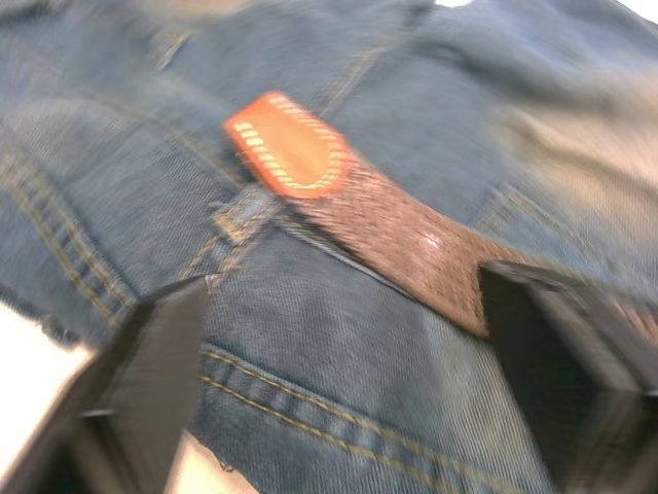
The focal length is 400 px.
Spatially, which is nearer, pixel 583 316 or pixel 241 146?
pixel 583 316

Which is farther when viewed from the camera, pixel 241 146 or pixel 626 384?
pixel 241 146

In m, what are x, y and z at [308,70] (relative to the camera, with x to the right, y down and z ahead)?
(-0.009, -0.091, 0.207)

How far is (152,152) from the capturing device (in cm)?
16.2

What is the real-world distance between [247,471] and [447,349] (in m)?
0.071

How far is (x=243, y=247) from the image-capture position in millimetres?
139

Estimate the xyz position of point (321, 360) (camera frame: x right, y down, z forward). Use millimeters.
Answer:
(-2, 36, 123)

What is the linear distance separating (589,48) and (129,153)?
28.6cm

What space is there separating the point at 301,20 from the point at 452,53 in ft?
0.298

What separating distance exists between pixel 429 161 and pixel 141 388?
0.499 ft

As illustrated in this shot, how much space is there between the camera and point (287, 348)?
0.123 m

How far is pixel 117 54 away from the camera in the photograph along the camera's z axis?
0.205m

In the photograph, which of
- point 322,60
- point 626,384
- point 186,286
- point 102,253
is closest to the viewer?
point 626,384

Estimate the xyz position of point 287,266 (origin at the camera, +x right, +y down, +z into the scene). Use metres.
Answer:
(-0.013, 0.007, 0.136)

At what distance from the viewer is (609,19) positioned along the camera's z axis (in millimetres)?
279

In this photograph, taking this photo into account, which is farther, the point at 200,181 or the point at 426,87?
the point at 426,87

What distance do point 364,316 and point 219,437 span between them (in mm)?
57

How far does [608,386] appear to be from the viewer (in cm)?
5.7

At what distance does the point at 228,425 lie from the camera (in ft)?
0.378

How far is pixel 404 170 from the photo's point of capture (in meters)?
0.173

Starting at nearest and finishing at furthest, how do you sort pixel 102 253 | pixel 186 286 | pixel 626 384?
pixel 626 384 < pixel 186 286 < pixel 102 253

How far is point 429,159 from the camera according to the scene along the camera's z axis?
0.596ft

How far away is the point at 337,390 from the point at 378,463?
0.075 feet
